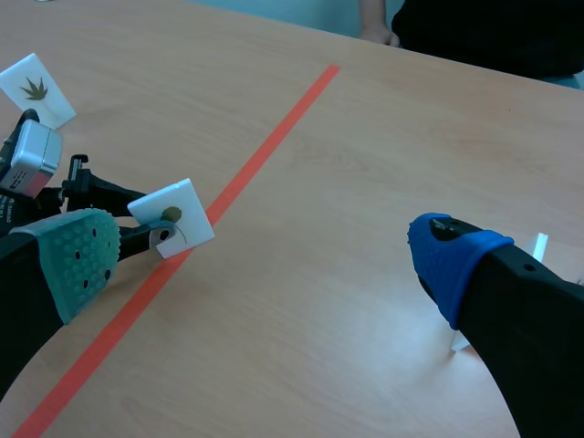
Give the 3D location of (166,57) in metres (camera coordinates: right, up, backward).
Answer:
(-0.231, 0.281, -0.624)

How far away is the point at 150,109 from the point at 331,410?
47.7 centimetres

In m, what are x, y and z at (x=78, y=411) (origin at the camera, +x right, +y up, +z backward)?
(-0.181, -0.161, -0.291)

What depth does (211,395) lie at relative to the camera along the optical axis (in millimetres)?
297

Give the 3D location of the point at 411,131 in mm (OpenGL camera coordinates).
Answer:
(156, 117, -487)

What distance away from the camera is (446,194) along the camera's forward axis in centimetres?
41.9

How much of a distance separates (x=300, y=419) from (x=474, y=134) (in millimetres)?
412

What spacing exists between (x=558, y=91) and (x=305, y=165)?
407 millimetres

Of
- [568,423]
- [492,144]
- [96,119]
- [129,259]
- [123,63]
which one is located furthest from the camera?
[123,63]

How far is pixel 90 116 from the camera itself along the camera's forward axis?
529mm

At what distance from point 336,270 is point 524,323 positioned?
29.2 centimetres

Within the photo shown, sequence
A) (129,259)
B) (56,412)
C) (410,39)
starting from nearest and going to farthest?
(56,412), (129,259), (410,39)

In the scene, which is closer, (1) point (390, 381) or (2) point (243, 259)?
(1) point (390, 381)

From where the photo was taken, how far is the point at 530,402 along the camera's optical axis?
0.238ft

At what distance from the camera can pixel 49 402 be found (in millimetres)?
295

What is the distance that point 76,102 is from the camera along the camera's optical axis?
551 millimetres

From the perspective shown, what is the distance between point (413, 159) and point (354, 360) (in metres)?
0.27

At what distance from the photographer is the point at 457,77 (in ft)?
1.84

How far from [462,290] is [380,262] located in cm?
28.0

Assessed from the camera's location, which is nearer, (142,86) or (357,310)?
(357,310)

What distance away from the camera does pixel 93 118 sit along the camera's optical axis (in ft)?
1.73

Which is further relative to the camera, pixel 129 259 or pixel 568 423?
pixel 129 259

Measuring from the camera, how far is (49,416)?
28.9cm
